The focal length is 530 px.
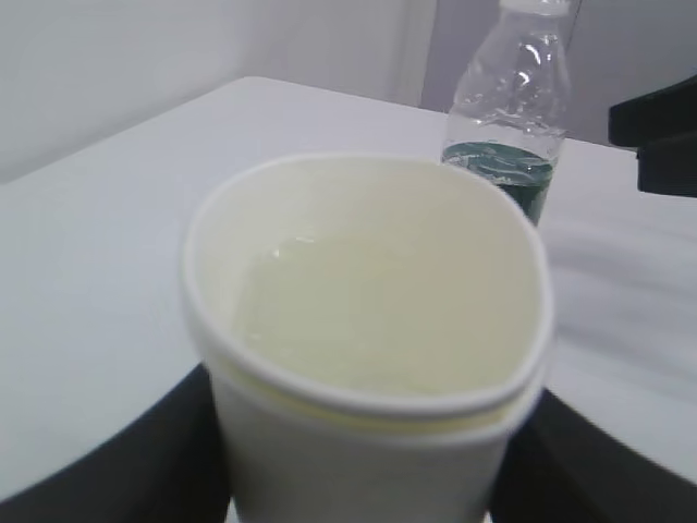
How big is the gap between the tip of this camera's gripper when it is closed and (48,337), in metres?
0.198

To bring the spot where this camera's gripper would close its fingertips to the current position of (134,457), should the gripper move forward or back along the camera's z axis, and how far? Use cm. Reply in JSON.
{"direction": "back", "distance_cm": 4.4}

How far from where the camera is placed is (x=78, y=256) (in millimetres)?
311

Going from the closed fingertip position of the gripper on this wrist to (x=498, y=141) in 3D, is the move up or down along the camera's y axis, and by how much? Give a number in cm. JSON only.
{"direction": "up", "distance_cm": 8.4}

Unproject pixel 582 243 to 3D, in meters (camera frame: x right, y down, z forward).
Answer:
(0.167, 0.000, 0.384)

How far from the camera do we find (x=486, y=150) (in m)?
0.276

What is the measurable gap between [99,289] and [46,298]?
25 millimetres

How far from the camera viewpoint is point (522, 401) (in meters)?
0.092

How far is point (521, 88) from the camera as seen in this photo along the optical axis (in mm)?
263

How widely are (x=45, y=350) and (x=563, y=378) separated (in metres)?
0.249

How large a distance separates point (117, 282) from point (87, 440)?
0.336ft

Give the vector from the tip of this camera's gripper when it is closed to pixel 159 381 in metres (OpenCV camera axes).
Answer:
(-0.087, 0.030, 0.120)

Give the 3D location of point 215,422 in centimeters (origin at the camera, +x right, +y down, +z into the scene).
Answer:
(-2.3, 3.1, 9.4)

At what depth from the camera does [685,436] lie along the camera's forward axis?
0.247 meters

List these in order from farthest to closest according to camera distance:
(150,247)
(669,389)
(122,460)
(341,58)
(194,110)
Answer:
1. (341,58)
2. (194,110)
3. (150,247)
4. (669,389)
5. (122,460)

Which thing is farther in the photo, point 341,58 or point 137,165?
point 341,58

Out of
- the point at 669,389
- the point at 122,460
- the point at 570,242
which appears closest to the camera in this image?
the point at 122,460

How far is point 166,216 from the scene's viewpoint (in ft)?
1.172

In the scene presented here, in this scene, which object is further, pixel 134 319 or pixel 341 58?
pixel 341 58

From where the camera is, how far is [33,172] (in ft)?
1.276

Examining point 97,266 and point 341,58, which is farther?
point 341,58

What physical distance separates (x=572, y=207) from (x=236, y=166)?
27.0 cm

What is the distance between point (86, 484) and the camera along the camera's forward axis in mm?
69

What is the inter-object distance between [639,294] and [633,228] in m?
0.092

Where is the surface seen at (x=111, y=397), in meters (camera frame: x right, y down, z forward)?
(-0.101, 0.066, 0.231)

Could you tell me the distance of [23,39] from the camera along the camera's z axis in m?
0.369

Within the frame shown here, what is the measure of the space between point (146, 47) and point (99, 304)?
30.2 cm
